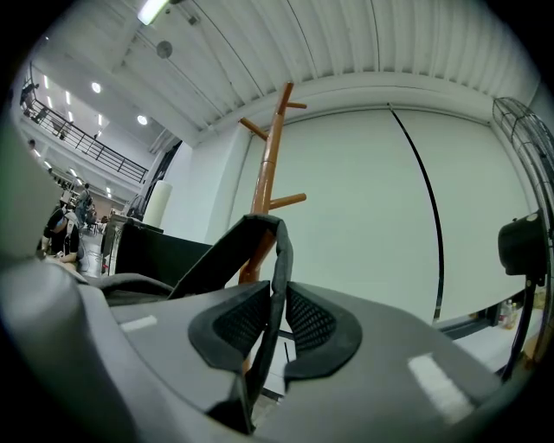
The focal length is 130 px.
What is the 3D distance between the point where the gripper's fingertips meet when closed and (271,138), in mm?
290

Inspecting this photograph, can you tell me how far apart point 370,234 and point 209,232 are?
1.27 metres

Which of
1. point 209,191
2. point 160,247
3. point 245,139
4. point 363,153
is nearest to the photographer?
point 160,247

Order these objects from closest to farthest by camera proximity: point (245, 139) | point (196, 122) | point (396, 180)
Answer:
1. point (396, 180)
2. point (245, 139)
3. point (196, 122)

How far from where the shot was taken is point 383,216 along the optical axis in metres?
0.72

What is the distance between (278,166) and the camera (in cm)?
122.7

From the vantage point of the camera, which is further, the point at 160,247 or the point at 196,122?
the point at 196,122

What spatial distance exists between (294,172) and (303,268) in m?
0.80

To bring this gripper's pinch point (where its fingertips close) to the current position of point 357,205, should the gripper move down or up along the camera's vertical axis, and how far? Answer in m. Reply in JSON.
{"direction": "up", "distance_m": 0.142}

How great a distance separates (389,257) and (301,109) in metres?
1.67

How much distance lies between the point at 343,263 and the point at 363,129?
1.20m

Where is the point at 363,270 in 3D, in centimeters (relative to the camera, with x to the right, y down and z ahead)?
(52.1, 31.8, 68.2)

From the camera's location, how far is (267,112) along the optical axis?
1.36m

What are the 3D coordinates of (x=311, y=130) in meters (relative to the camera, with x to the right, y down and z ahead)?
(0.345, -0.935, 1.206)

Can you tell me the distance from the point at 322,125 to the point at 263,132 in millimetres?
1281

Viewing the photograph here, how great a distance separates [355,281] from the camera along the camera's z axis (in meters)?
0.68

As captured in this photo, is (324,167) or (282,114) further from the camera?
(324,167)

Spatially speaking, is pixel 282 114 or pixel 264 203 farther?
pixel 282 114

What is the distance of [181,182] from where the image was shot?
5.746ft

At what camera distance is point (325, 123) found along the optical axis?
1160 millimetres

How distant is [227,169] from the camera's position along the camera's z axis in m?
1.29

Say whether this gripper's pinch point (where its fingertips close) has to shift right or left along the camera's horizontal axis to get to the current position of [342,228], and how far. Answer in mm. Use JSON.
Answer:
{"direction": "right", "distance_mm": 431}

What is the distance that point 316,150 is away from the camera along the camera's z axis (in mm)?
1096

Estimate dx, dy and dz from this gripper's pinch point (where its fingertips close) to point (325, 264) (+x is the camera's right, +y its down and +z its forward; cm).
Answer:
(31.4, 24.6, 68.7)

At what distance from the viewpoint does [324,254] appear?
0.82 meters

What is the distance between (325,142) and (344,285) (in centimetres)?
119.0

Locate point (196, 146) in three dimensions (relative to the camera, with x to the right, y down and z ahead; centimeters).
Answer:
(-153.2, -133.6, 200.8)
